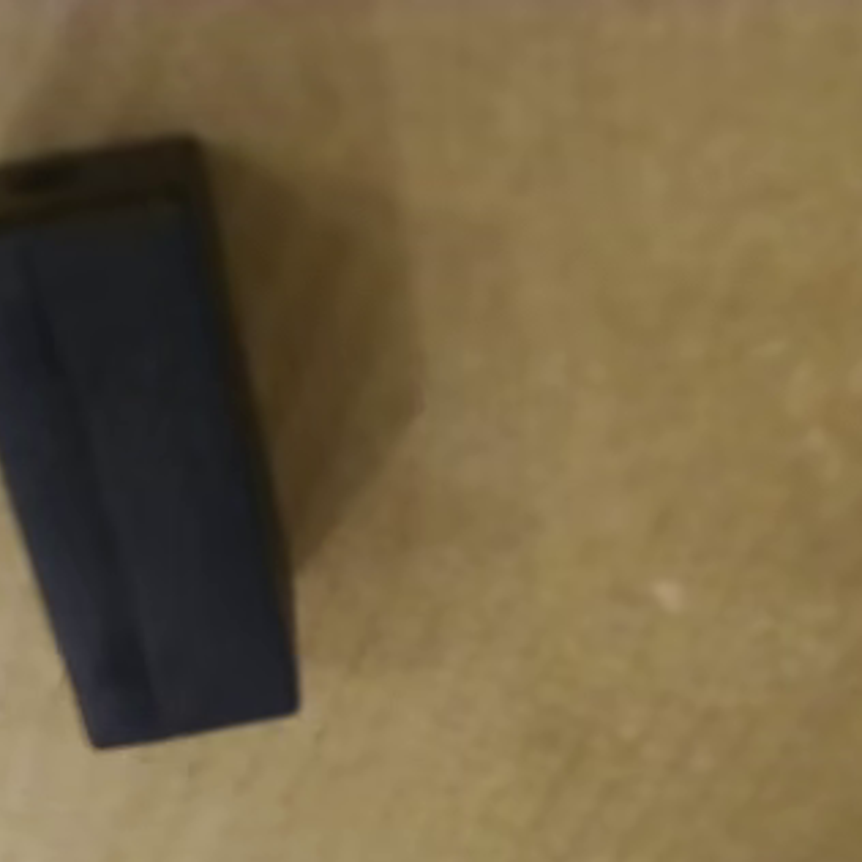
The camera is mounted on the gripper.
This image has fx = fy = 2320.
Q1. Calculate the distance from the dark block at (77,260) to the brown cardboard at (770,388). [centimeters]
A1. 5.4 cm

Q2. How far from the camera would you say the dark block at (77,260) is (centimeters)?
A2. 12.5 cm

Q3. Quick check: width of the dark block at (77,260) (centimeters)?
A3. 1.5 cm

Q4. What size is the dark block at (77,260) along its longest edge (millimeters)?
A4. 36 mm

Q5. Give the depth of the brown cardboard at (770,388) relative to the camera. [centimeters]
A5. 15.8 cm

